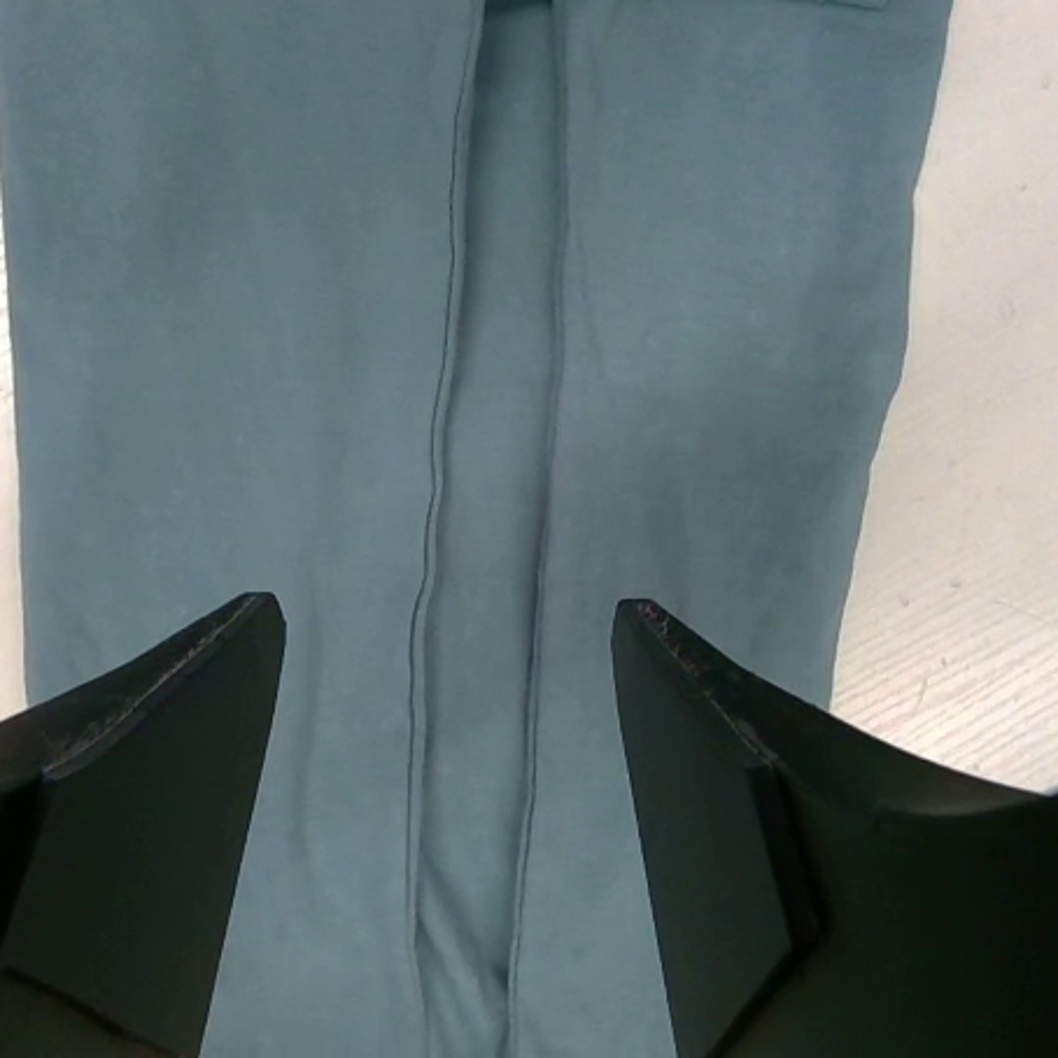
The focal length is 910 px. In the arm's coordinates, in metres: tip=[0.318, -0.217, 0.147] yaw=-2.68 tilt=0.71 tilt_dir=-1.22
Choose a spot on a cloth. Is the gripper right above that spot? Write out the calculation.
Cloth: pixel (460, 278)
Where the gripper would land: (425, 495)
Offset right in the image ~ 0.010 m
Offset up in the image ~ 0.062 m
Image right, in the arm's axes = (cos(yaw), sin(yaw)) = (cos(-2.68), sin(-2.68)) = (-0.895, -0.445)
Image up, in the arm's axes = (-sin(yaw), cos(yaw)) = (0.445, -0.895)
Move = offset right * image right + offset up * image up = 0.010 * (-0.895, -0.445) + 0.062 * (0.445, -0.895) = (0.019, -0.060) m
New position = tip + move = (0.318, -0.217) + (0.019, -0.060) = (0.337, -0.277) m
Distance to move = sqrt(0.019**2 + (-0.060)**2) = 0.063 m
Lined up (within 0.02 m)? 0.063 >= 0.02, so no
